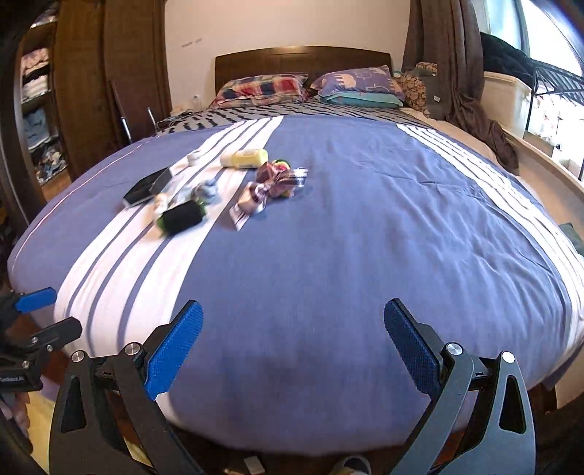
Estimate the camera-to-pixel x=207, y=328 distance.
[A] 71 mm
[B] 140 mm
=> B
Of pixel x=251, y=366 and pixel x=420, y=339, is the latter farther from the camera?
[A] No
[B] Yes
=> A
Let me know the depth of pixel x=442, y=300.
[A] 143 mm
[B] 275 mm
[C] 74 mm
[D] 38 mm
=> A
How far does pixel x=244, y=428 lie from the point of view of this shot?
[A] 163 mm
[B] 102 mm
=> B
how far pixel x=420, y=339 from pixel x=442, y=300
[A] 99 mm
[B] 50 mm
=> A
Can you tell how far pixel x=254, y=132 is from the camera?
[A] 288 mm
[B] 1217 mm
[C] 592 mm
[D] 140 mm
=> C
